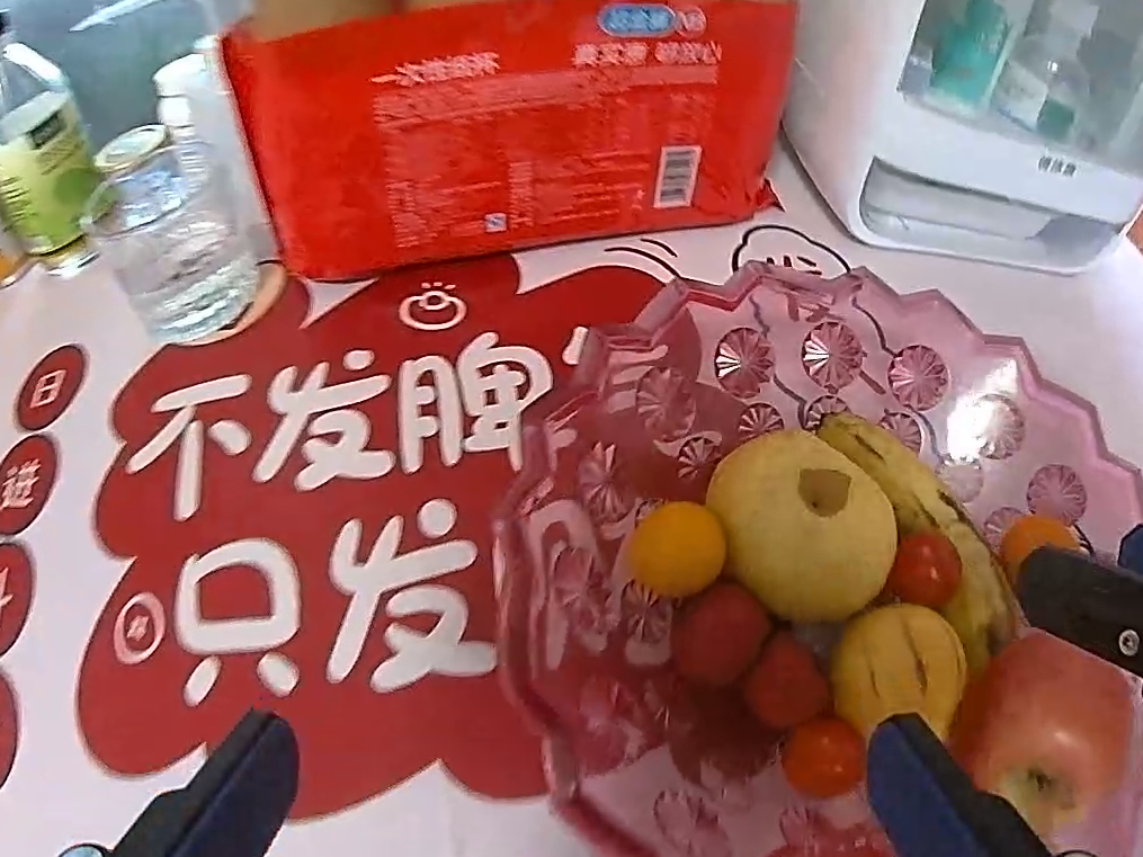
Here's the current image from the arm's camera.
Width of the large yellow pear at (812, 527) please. 7.1 cm
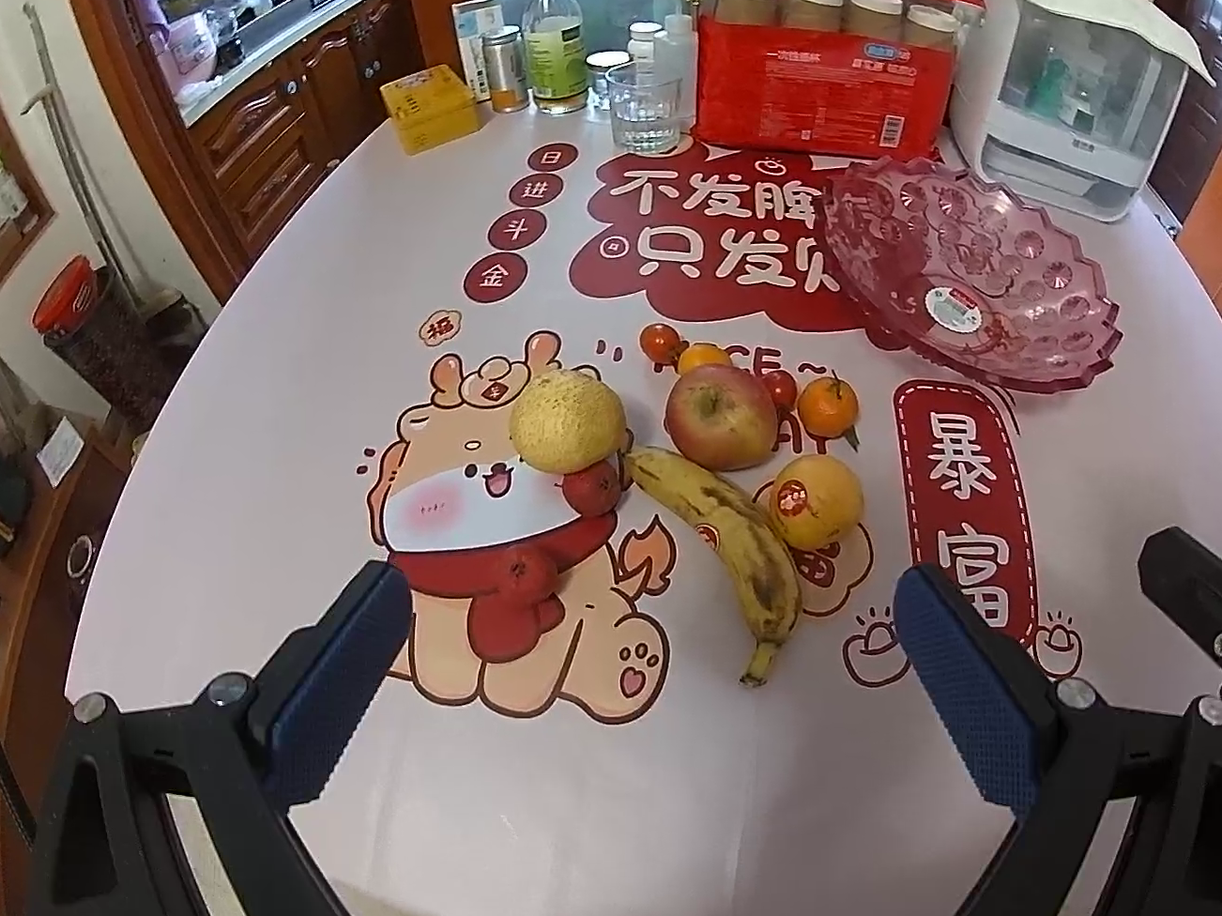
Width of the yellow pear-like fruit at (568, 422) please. 6.3 cm
